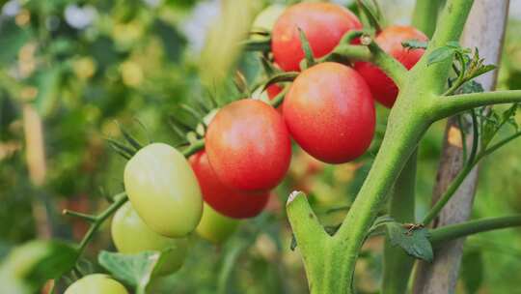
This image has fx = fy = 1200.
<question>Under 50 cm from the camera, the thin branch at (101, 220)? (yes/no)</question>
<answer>No</answer>
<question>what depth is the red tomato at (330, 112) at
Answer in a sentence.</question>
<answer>The camera is 59.4 cm from the red tomato at (330, 112).</answer>
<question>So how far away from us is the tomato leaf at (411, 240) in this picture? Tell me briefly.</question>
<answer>Maybe 56.0 cm.</answer>
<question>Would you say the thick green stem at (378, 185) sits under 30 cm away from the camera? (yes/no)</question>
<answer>No</answer>
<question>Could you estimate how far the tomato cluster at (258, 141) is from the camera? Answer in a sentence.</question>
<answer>I'd say 60.4 cm.</answer>
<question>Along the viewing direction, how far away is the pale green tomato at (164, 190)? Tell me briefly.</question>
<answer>Around 60.0 cm.</answer>
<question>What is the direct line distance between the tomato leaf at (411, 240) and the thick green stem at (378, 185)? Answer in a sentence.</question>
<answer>They're about 4.4 cm apart.</answer>
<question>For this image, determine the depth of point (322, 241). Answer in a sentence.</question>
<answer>Point (322, 241) sits about 53.8 cm away.</answer>
